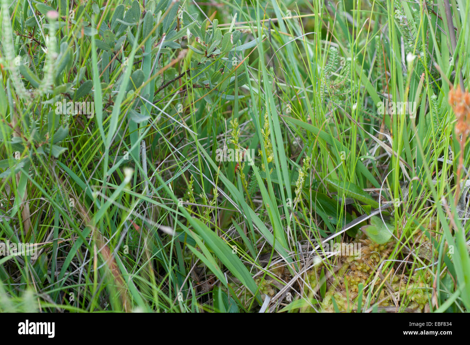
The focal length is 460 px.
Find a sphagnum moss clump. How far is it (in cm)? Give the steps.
Position in the image: (367, 278)
Endpoints: (306, 280), (429, 284)
Size in pixels = √((429 − 306)² + (284 − 280)²) = 123 px
True size ≈ 10.3 cm
Distance from the camera = focal length × true size ÷ size in pixels = 460 × 10.3 ÷ 123 = 38.5 cm
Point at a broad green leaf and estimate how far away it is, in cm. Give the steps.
Position in the image: (351, 191)
Endpoints: (324, 179), (378, 204)
Size in pixels = √((378 − 324)² + (204 − 179)²) = 60 px
True size ≈ 5.3 cm
Distance from the camera = focal length × true size ÷ size in pixels = 460 × 5.3 ÷ 60 = 40.6 cm
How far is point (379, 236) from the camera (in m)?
0.39
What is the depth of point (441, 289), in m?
0.36
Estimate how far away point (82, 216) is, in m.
0.39
